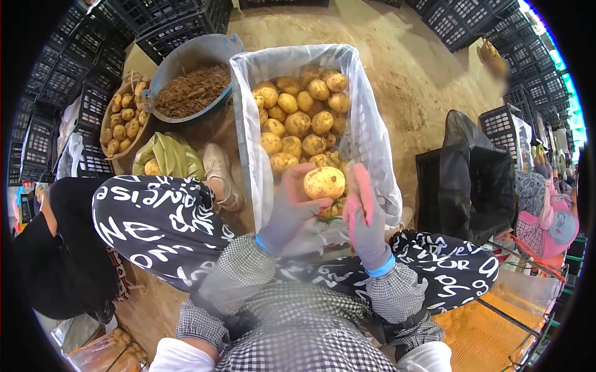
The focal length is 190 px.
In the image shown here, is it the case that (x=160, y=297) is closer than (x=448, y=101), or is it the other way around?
(x=160, y=297)

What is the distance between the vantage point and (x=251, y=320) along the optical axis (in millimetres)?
278

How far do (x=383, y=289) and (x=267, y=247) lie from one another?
0.696 ft

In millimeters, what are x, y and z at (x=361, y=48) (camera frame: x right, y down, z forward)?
(304, -719, 741)

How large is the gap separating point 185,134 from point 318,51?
601 mm

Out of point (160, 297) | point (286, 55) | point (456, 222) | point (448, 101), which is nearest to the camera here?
point (286, 55)

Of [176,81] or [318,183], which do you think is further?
[176,81]

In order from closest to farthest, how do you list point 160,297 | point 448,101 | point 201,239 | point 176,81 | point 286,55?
point 201,239 → point 286,55 → point 176,81 → point 160,297 → point 448,101

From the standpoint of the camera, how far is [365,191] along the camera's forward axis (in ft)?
0.945

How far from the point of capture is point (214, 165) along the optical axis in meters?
0.588

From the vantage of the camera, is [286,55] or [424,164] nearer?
[286,55]

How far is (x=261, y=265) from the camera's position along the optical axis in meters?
0.299

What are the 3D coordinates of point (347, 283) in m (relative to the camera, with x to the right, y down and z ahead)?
(0.097, 0.198, 0.363)

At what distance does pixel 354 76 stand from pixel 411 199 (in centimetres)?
55.3

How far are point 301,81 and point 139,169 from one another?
64.0 cm

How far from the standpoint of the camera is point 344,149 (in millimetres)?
643

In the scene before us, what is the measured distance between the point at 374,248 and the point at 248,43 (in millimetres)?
1027

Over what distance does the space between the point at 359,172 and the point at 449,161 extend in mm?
435

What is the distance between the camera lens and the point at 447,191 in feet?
1.588

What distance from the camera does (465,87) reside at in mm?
836

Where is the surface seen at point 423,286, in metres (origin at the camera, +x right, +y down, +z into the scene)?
(0.252, 0.200, 0.298)

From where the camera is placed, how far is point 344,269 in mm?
398

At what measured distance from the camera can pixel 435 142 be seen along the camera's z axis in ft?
2.447
